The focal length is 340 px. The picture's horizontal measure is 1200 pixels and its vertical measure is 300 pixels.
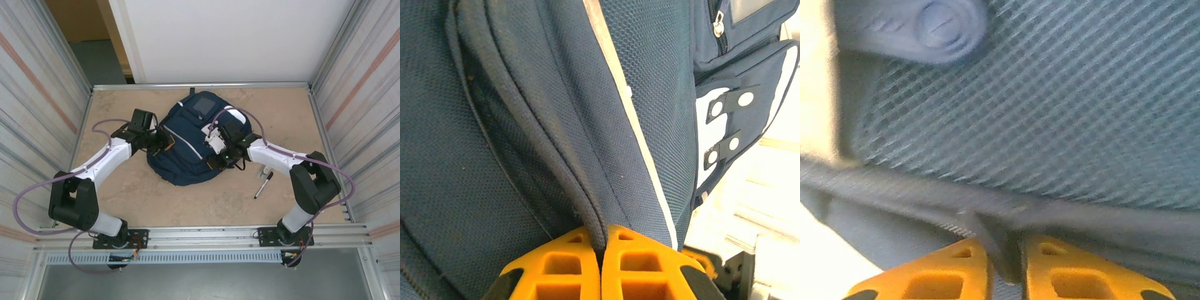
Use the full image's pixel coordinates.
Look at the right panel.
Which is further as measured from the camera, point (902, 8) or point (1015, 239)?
point (1015, 239)

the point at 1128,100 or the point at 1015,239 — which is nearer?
the point at 1128,100

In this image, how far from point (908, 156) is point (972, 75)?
0.022m

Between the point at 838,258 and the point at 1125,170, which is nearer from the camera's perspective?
the point at 1125,170

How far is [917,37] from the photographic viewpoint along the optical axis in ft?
0.196

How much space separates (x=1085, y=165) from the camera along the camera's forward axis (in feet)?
0.225

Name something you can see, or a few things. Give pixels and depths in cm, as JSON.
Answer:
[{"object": "backpack", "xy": [1097, 92], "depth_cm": 6.2}]

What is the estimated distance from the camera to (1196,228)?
2.68 inches

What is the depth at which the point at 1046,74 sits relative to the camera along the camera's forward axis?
0.062 metres

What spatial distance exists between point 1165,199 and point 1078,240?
3.0 cm

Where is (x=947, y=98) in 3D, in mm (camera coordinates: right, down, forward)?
(-10, -10, 67)

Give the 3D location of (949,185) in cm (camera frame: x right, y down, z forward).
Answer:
(-1.1, 0.7, 7.3)

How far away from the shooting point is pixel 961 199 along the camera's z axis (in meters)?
0.073

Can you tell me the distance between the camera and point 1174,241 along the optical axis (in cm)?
9.0

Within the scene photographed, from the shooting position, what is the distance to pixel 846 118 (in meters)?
0.069

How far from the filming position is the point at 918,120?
0.069 meters

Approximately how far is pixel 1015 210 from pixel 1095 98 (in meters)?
0.028
